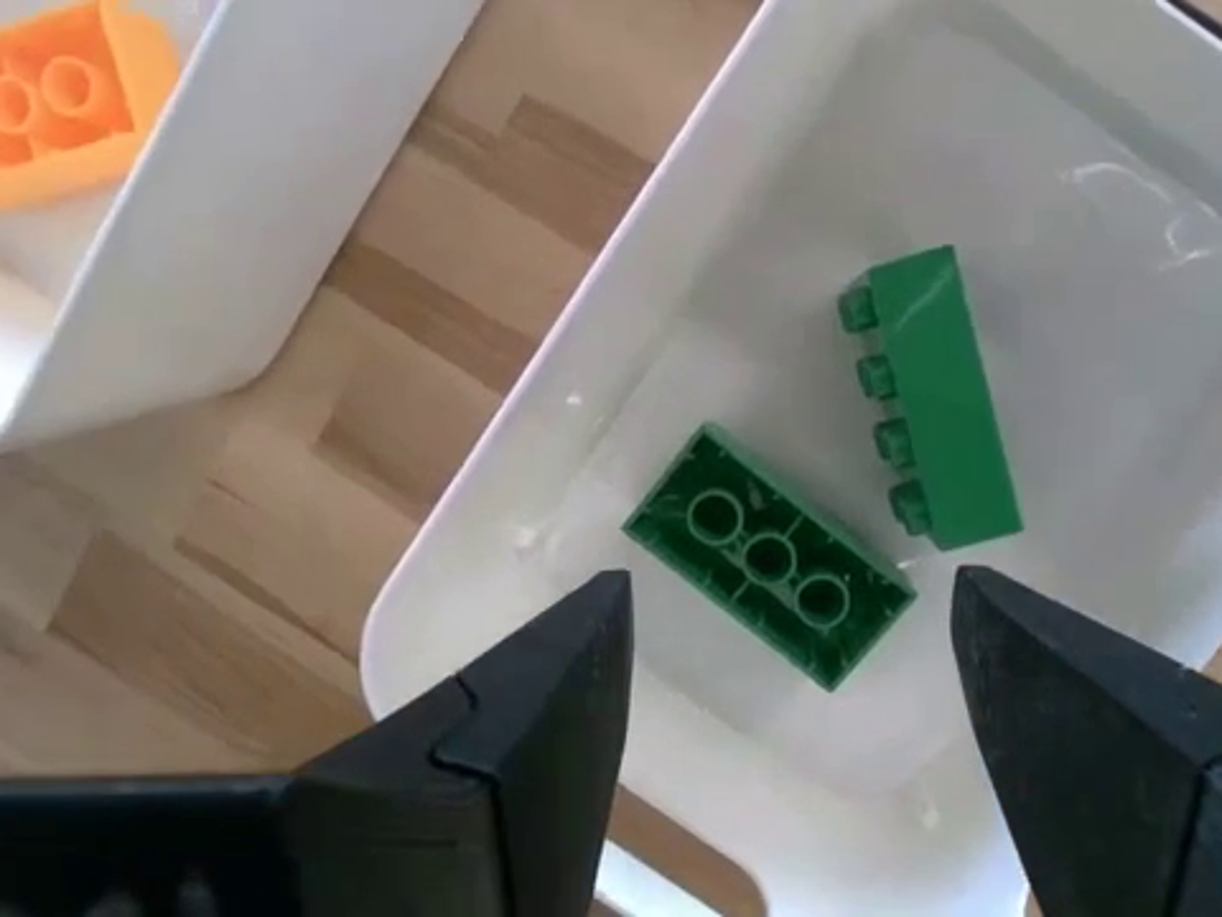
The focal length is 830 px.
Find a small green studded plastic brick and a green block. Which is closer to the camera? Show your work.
Small green studded plastic brick: at (726, 526), depth ≈ 20.5 cm
Green block: at (902, 306), depth ≈ 18.2 cm
Comparison: 18.2 < 20.5
Closer to the camera: green block
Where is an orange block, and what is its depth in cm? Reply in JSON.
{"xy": [26, 105], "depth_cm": 19.7}
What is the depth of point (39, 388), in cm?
14.7
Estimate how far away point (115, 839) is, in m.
0.036
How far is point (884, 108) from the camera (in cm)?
20.5
